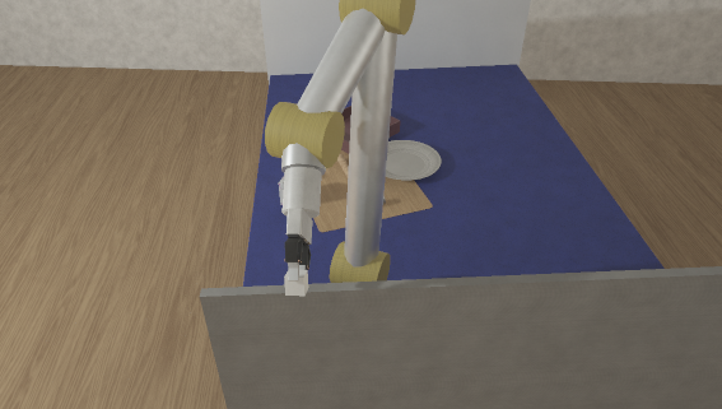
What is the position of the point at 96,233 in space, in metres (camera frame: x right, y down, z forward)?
(-1.299, 0.143, 2.657)

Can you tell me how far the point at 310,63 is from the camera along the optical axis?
93.51 inches

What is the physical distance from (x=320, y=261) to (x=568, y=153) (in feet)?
3.137

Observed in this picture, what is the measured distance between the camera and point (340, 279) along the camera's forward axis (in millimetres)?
1268

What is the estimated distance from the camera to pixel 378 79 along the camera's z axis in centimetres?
103.1

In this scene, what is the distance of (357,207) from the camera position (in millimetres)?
1173

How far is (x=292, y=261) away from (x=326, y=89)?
304 mm

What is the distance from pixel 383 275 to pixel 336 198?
1.546 feet

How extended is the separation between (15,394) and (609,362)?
1.958 metres

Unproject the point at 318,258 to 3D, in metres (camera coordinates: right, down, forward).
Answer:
(-0.114, 0.143, 1.503)

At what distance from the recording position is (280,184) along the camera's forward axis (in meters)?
1.626

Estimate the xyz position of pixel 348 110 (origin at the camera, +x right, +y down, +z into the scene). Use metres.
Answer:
(-0.049, -0.354, 2.069)

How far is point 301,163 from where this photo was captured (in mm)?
948

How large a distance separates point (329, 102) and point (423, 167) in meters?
0.903

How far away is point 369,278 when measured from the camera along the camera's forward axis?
4.068 feet

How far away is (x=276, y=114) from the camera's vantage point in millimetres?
971

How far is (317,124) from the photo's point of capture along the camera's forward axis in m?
0.946

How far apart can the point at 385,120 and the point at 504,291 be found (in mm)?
387
